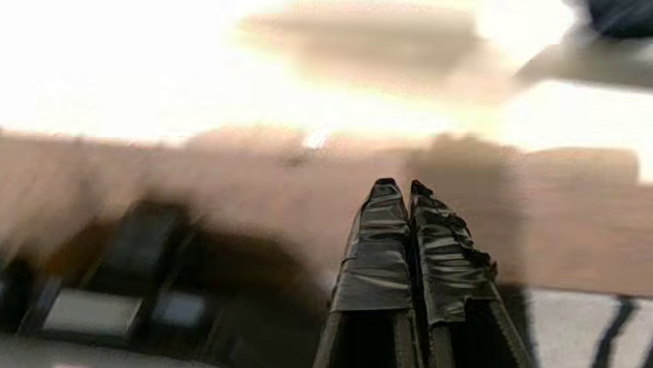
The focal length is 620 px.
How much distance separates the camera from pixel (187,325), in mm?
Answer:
503
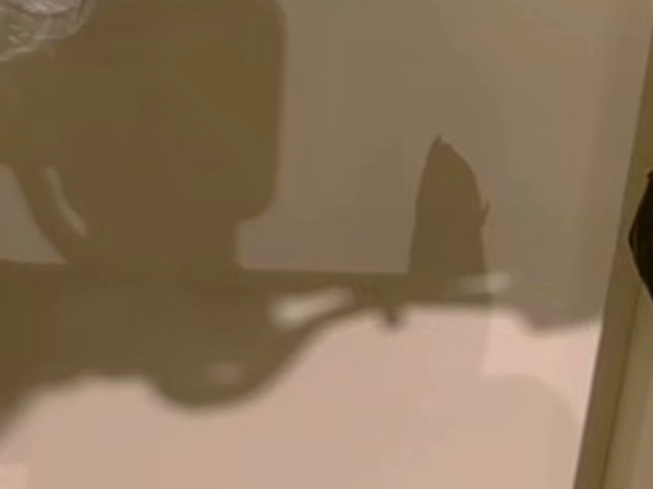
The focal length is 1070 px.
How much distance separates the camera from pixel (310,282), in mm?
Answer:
239
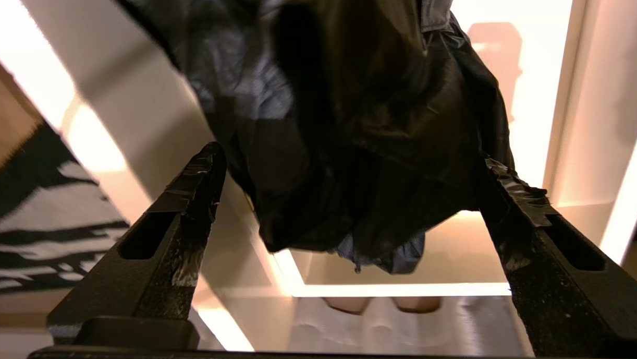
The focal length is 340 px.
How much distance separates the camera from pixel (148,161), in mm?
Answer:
134
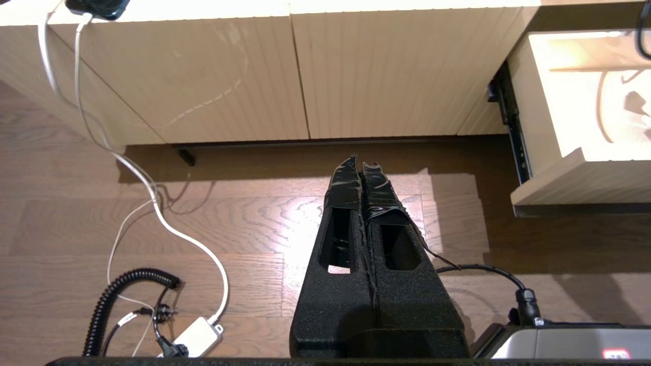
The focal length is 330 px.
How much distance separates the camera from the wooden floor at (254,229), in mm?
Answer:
794
